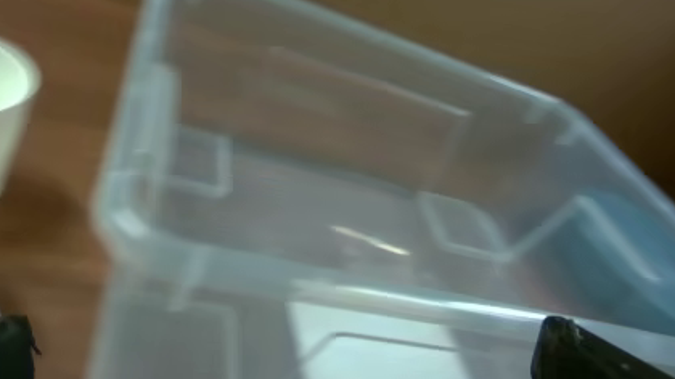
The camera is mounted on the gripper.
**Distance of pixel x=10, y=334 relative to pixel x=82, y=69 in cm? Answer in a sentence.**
Measured in 3D, the distance from pixel x=82, y=69 to pixel x=10, y=334 is 39.1 cm.

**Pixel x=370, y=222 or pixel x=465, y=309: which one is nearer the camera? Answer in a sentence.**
Looking at pixel x=370, y=222 and pixel x=465, y=309, what sits nearer the lens is pixel x=465, y=309.

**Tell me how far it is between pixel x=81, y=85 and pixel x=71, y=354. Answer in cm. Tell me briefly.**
Straight-line distance, pixel x=81, y=85 to pixel x=71, y=354: 23.9 cm.

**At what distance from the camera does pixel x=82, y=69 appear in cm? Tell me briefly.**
The camera depth at pixel x=82, y=69 is 41.8 cm.

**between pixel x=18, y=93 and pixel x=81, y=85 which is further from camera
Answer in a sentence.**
Between pixel x=18, y=93 and pixel x=81, y=85, the more distant from the lens is pixel x=81, y=85.

